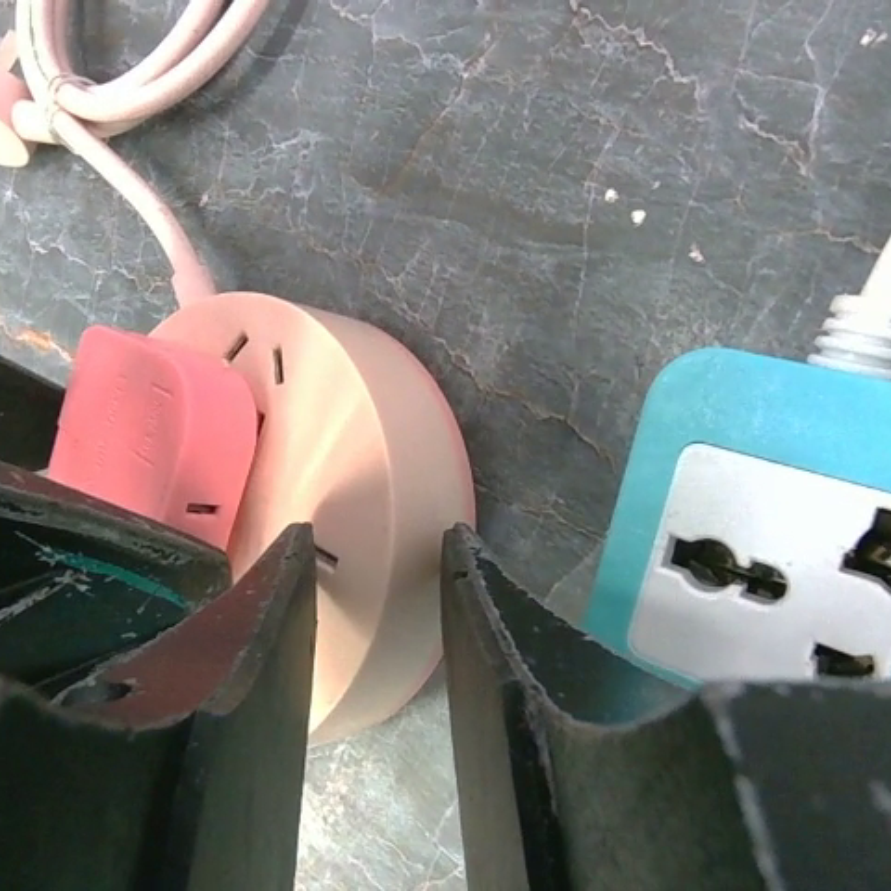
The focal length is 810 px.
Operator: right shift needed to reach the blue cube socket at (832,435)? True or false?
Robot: true
